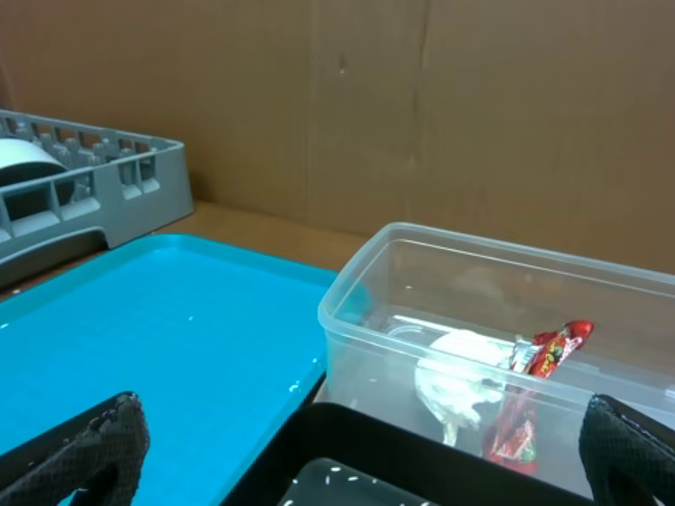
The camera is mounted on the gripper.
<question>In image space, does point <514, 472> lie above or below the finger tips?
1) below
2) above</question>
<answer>1</answer>
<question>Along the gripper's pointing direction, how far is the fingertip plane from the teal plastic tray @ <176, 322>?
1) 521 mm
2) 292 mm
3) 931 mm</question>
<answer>2</answer>
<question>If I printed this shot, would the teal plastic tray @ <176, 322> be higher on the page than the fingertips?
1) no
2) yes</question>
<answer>2</answer>
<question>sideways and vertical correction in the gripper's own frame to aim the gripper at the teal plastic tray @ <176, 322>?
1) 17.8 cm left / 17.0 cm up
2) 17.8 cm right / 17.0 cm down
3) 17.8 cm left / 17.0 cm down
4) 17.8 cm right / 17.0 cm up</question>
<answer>3</answer>
